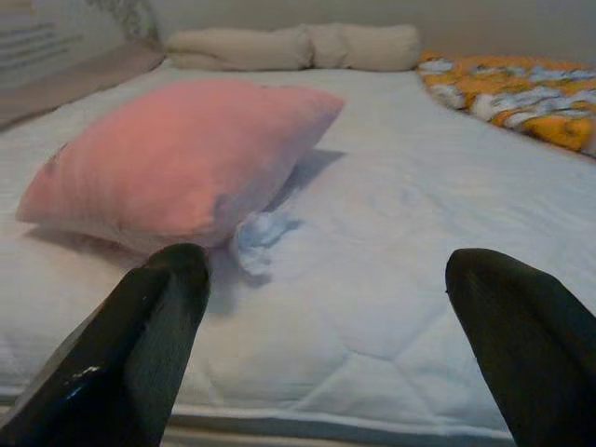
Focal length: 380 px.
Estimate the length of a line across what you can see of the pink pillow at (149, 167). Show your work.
True span ≈ 30.1 cm
Endpoints: (35, 177), (301, 156)
Span in pixels = √((301 - 35)² + (177 - 156)²) = 267 px
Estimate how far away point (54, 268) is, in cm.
39.6
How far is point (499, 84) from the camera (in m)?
1.02
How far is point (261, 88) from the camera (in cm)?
50.5
